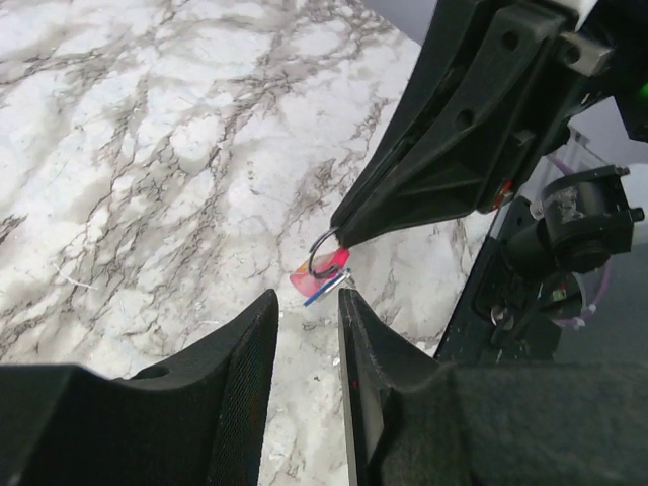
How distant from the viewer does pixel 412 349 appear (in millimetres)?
87

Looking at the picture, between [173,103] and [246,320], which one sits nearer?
[246,320]

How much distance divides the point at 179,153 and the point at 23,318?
0.657 ft

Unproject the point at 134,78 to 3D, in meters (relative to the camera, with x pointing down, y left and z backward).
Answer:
(-0.183, 0.209, -0.424)

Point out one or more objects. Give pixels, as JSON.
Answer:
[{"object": "blue tag", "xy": [327, 289]}, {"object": "pink-red key", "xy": [311, 277]}, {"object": "thin metal keyring", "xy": [324, 243]}]

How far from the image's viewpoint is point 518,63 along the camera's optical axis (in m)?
0.154

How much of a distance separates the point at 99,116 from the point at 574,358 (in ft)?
1.905

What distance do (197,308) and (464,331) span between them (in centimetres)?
27.6

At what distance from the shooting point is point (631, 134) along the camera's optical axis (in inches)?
9.36

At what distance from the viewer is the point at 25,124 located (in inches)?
14.38

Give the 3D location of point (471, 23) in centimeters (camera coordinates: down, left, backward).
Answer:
(-9.4, -6.0, -16.5)

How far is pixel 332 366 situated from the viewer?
14.41 inches

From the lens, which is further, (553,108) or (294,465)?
(294,465)

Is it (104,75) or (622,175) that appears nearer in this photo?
(622,175)

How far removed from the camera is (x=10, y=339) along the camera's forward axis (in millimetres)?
294

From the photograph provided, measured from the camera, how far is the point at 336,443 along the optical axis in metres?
0.339

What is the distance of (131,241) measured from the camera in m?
0.352

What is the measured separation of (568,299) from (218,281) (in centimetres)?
42.1
